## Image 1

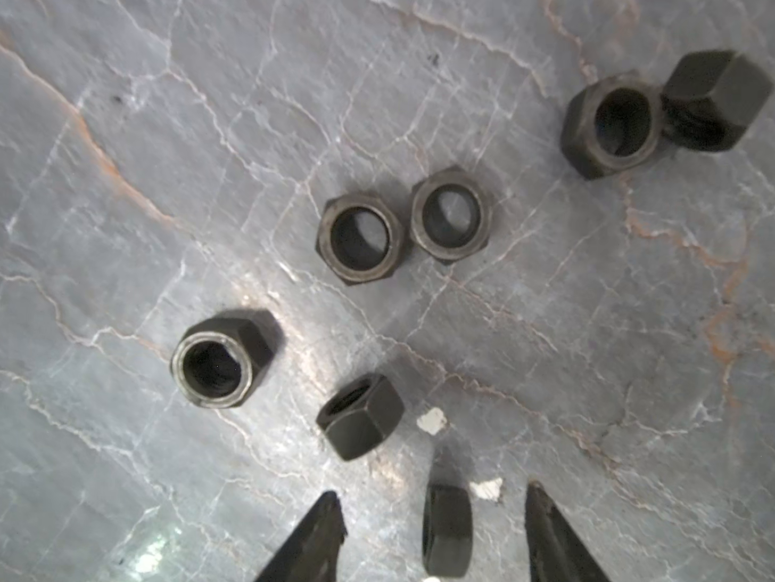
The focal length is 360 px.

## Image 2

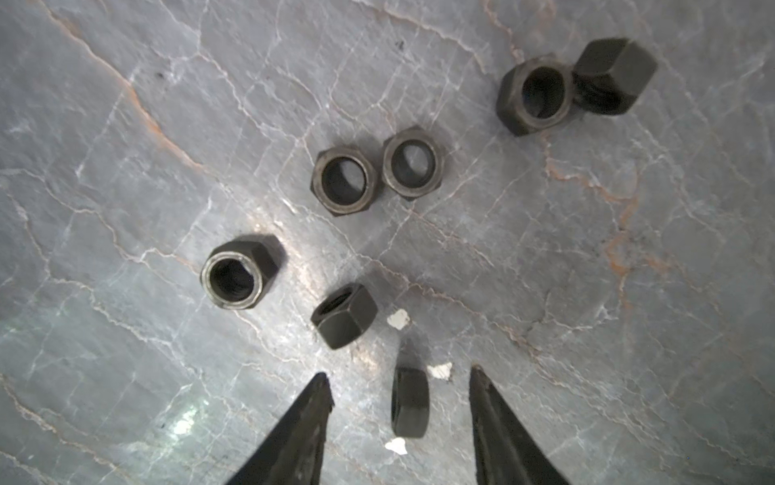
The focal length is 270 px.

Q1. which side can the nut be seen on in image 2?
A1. right

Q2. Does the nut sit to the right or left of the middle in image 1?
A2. right

